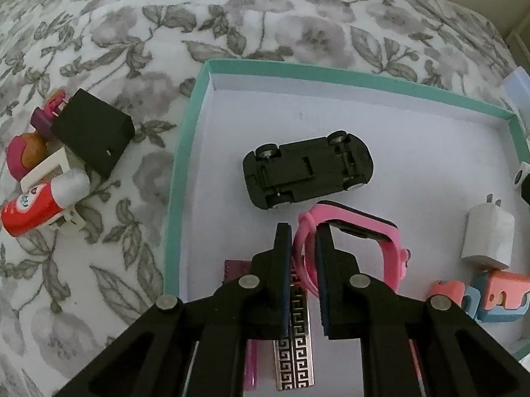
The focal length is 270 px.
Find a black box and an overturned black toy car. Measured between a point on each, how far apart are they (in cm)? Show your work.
Black box: pixel (93, 131), depth ≈ 12.6 cm
Overturned black toy car: pixel (308, 169), depth ≈ 14.3 cm
Gap in the image plane ≈ 13.5 cm
Depth gap = 14.3 - 12.6 = 1.7 cm
Straight-line distance = √(gap in the image plane² + depth gap²) = √(13.5² + 1.7²) = 13.6 cm
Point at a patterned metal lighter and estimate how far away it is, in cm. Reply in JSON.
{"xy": [295, 341], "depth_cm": 11.5}
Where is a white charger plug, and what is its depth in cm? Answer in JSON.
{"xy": [488, 234], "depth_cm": 14.5}
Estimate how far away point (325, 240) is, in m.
0.104
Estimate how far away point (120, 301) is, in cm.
11.9
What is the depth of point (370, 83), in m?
0.182
